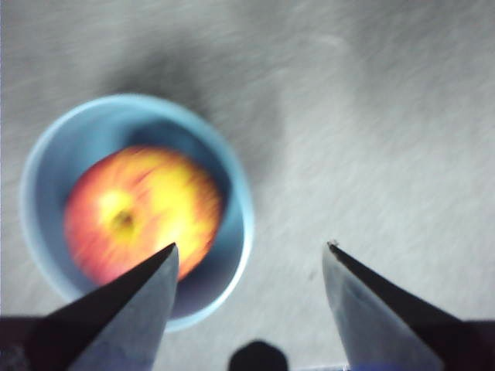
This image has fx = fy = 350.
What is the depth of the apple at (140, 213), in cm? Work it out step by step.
Physical span ≈ 8.1 cm
Opposite edges: (64, 219), (221, 208)
Span in pixels = √((221 − 64)² + (219 − 208)²) = 157 px
Depth = focal length × physical span ÷ span in pixels = 350 × 8.1 ÷ 157 = 18.1 cm
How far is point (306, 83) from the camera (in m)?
0.204
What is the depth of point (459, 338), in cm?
6.1
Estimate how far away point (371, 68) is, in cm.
19.8
